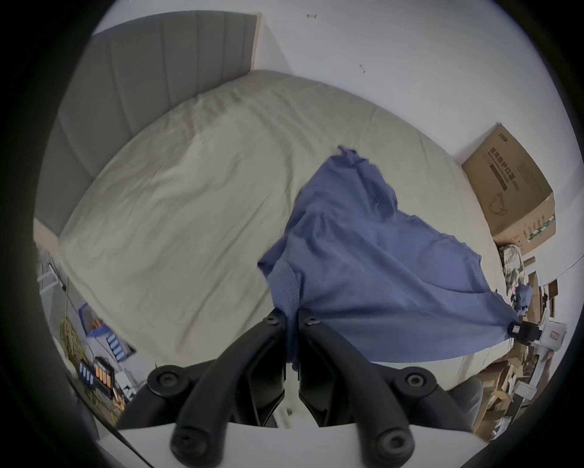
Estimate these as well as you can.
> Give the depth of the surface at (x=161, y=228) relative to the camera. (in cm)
20.4 cm
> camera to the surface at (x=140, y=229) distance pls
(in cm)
19.4 cm
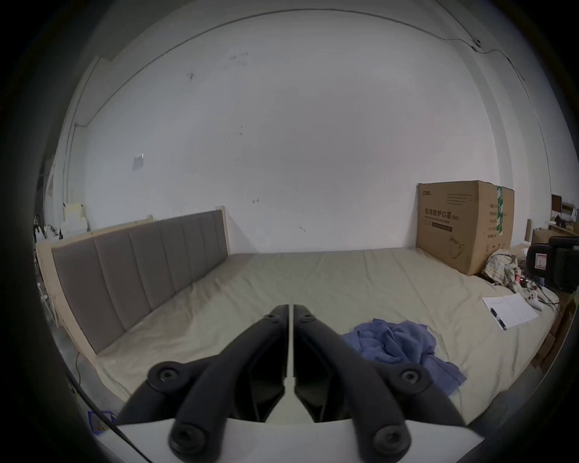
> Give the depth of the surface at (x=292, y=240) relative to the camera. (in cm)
125.2 cm
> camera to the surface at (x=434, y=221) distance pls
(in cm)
88.3 cm
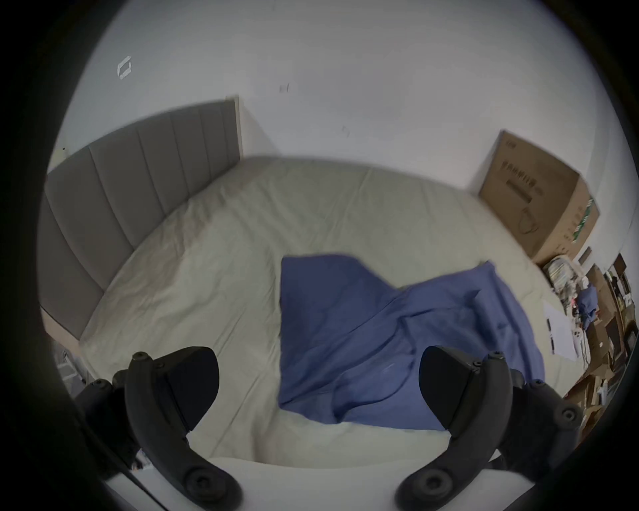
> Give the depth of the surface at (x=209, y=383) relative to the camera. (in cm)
6.6 cm
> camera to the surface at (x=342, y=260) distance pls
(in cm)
38.7 cm
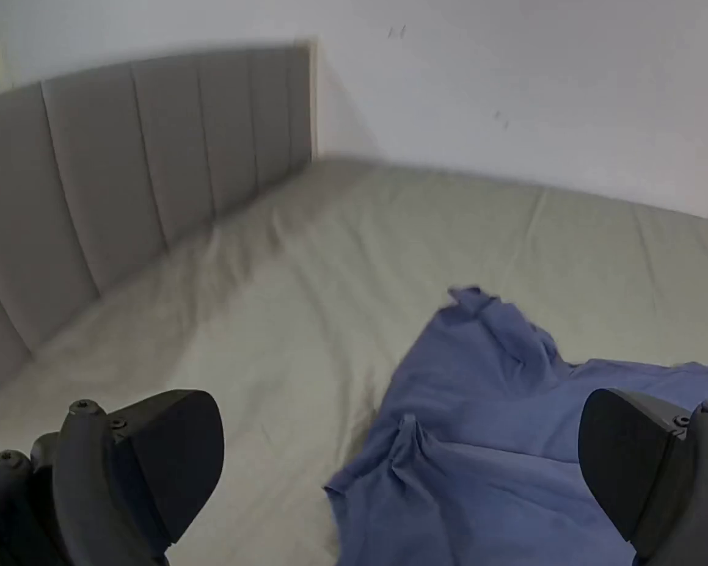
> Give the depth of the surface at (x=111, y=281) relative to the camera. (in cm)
50.9 cm
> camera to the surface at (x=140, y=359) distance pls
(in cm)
40.5 cm
